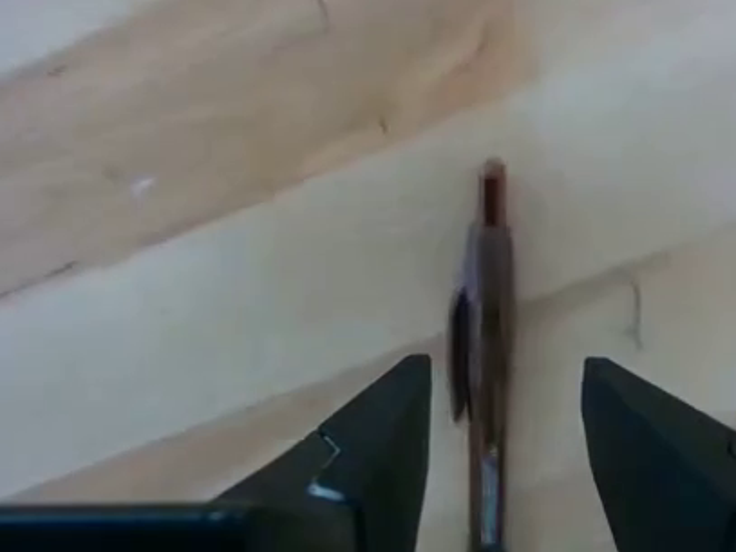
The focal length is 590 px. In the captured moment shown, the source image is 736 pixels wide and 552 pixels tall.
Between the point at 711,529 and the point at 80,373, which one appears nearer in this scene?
the point at 711,529

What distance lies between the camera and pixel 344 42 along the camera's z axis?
12.7 cm

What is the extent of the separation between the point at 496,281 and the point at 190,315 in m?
0.07

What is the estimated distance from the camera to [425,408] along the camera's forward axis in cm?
9.2

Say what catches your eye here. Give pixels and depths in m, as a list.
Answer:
- brown-orange pen (487,310): 0.134 m

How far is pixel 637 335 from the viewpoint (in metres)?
0.14

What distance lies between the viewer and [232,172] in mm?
138

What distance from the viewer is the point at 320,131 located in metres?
0.13

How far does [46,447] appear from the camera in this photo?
166mm

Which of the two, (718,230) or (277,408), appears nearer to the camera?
(718,230)

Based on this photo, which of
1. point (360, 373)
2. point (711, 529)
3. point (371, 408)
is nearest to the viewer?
point (711, 529)

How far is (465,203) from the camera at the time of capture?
5.25 inches

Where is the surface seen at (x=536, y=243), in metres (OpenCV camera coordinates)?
(0.040, -0.008, 0.134)

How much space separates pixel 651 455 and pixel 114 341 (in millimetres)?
129

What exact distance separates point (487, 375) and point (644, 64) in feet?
0.26

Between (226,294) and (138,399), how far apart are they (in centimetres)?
3.8

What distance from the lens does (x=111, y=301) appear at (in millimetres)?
150

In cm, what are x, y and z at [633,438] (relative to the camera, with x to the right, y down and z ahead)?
(3.6, 2.2, 7.6)
